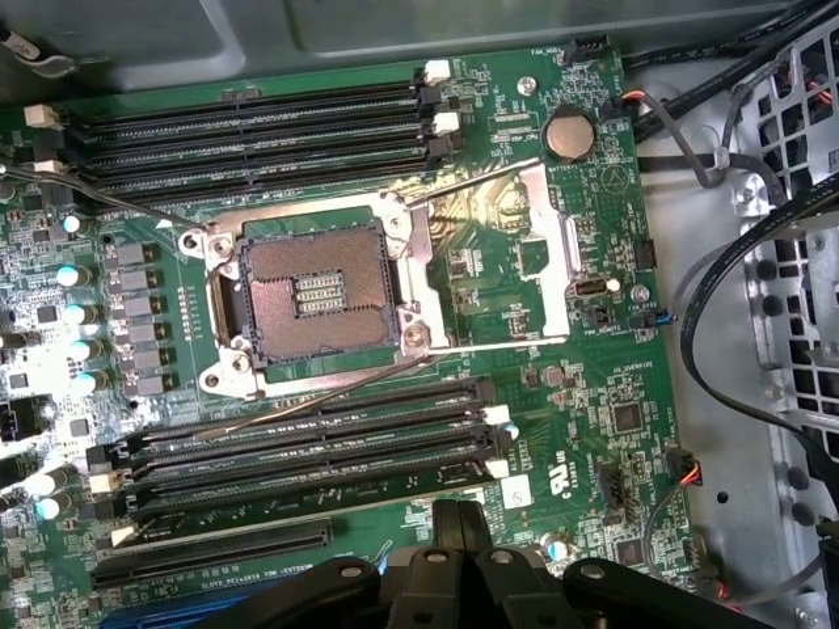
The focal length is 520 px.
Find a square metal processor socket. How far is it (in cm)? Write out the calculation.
Location: (319, 295)
Opposite edges: (247, 303), (390, 285)
Span in the image = sqrt((390 - 247)**2 + (303 - 285)**2) = 144 px
Actual span ~ 5.8 cm
Distance = focal length * actual span / span in the image = 520 * 5.8 / 144 = 20.9 cm
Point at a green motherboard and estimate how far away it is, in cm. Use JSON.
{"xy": [586, 385], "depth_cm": 22.3}
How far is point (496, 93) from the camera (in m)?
0.220
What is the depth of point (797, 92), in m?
0.213
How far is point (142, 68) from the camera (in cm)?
20.1
